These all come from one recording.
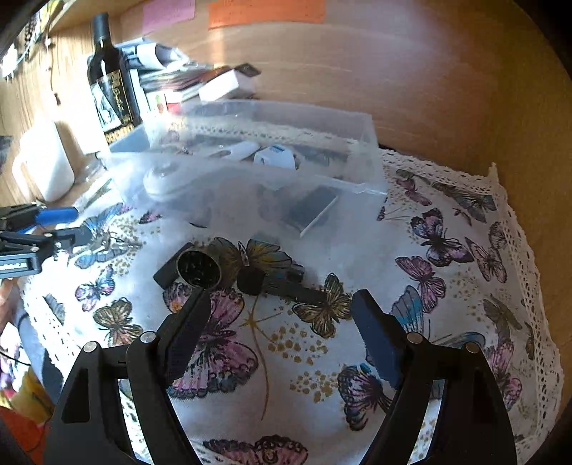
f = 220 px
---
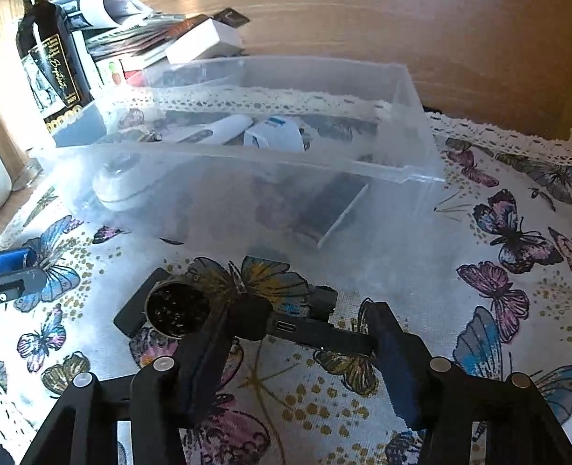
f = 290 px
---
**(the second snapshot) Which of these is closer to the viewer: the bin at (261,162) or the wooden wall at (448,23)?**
the bin

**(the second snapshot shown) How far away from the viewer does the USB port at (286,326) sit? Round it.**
around 11 centimeters

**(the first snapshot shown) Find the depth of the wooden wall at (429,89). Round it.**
around 23 centimeters

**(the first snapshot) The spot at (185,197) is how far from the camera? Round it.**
around 17 centimeters

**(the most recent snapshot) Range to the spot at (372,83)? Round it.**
around 21 centimeters

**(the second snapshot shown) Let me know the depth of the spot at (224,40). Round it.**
around 27 centimeters

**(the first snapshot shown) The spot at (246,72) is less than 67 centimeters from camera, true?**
yes

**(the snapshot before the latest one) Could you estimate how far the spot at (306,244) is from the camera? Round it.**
around 17 centimeters

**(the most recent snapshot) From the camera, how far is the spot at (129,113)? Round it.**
around 29 centimeters

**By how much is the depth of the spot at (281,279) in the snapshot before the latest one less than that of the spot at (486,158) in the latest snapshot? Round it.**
7 centimeters

